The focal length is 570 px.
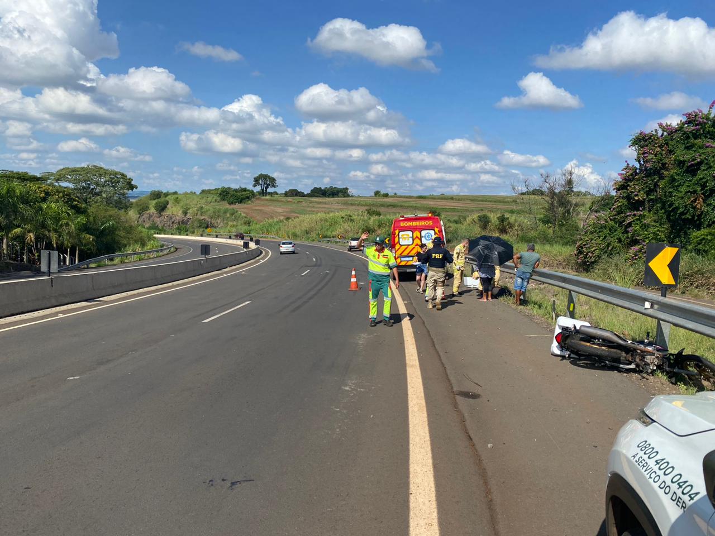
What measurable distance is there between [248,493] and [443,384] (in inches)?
138

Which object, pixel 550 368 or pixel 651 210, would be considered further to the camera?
pixel 651 210

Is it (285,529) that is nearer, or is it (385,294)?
(285,529)

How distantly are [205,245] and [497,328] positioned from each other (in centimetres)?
2221

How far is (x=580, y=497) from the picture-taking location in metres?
4.03

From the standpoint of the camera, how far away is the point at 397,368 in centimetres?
794

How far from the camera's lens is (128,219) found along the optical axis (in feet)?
215

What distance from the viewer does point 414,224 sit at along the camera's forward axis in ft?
70.2

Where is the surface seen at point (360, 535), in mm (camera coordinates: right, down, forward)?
(19, 1644, 3529)

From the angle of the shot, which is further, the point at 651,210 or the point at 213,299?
the point at 651,210

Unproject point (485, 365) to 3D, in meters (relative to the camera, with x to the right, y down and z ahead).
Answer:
(1.78, 1.36, 7.98)

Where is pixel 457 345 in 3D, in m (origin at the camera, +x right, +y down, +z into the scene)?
(1.64, 1.28, 9.45)

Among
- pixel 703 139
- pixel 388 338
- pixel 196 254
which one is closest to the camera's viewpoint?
pixel 388 338

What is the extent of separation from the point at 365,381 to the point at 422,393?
0.85 m

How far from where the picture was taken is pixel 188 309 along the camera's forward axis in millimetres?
14219

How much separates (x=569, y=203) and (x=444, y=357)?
3717 cm

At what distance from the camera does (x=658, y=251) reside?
7.83m

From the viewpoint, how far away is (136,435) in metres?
5.21

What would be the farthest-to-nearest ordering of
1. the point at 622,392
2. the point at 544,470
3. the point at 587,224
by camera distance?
the point at 587,224
the point at 622,392
the point at 544,470

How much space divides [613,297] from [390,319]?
4381mm

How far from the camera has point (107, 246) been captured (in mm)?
56688

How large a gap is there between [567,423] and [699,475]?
11.6 ft

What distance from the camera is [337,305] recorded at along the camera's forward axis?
15148 millimetres
